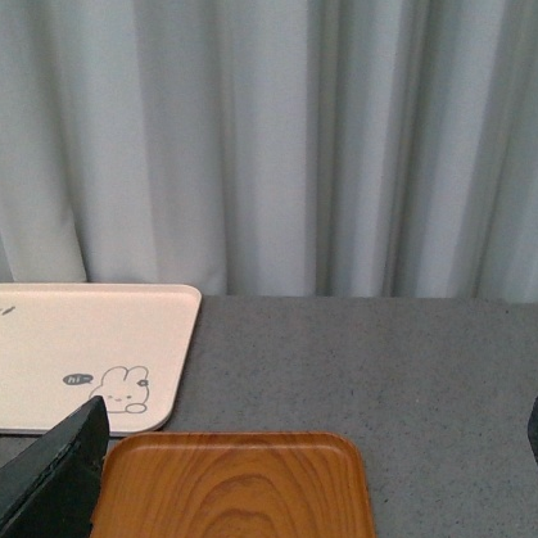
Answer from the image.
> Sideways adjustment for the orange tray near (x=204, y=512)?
2.2 in left, approximately.
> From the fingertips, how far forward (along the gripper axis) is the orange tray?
7.3 in more.
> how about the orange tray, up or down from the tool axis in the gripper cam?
Head down to aim at the orange tray.
